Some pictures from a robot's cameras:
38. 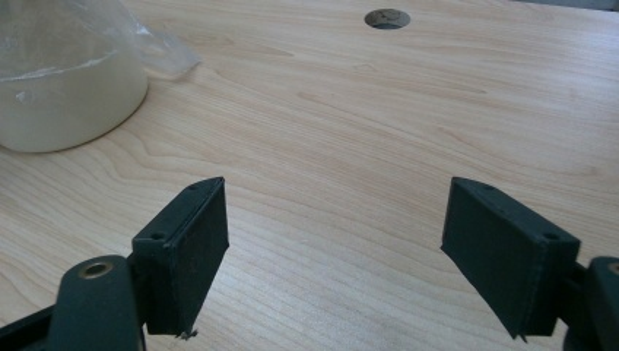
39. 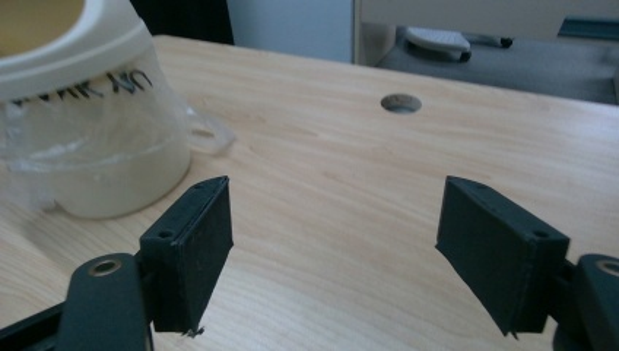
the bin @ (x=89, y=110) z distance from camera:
0.217 metres
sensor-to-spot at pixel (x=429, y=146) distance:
0.325 metres
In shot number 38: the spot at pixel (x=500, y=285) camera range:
0.076 metres
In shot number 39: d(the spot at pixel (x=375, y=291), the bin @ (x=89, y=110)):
0.232 metres
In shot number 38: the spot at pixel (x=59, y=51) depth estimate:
0.200 metres
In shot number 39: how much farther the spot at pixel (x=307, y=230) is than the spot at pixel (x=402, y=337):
0.066 metres
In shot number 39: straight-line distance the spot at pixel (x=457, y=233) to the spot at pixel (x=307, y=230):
0.176 metres
